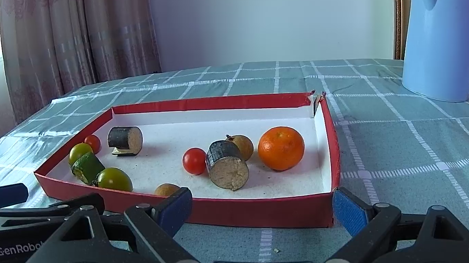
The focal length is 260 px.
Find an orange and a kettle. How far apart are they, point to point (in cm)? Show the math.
Orange: pixel (281, 148), depth ~ 23.2 cm
Kettle: pixel (436, 38), depth ~ 34.4 cm
Difference in the image plane ~ 33.0 cm
Depth difference = 34.4 - 23.2 = 11.2 cm
Total distance = sqrt(difference in the image plane**2 + depth difference**2) = sqrt(33.0**2 + 11.2**2) = 34.8 cm
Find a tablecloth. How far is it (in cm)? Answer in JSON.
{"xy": [436, 169], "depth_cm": 21.5}
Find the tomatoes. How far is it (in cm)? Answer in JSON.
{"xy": [194, 160], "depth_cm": 24.1}
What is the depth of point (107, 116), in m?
0.347
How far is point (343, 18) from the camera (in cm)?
97.2
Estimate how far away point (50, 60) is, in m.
0.728
